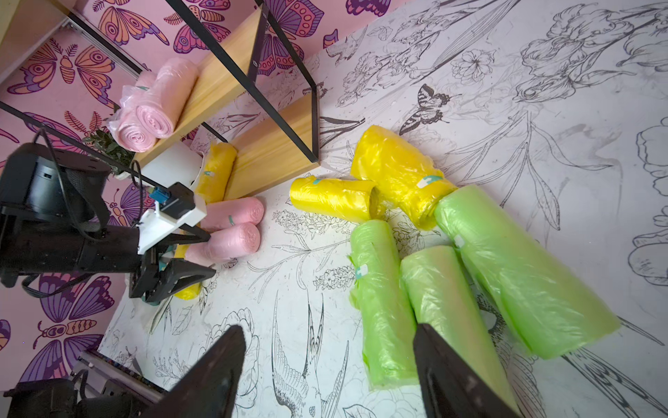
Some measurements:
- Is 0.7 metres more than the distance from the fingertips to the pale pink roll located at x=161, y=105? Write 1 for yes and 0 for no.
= 1
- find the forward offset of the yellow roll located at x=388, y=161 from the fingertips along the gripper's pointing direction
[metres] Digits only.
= 0.204
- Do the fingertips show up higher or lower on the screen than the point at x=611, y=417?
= higher
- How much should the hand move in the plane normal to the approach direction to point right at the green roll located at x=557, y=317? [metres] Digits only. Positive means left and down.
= (-0.156, 0.048)
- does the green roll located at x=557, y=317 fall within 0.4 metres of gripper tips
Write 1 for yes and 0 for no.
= 1
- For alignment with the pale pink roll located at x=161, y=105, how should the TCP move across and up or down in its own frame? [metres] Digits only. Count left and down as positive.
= (0.234, -0.058)
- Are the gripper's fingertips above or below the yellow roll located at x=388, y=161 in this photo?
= below
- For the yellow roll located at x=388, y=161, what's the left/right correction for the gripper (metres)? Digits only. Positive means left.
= -0.068
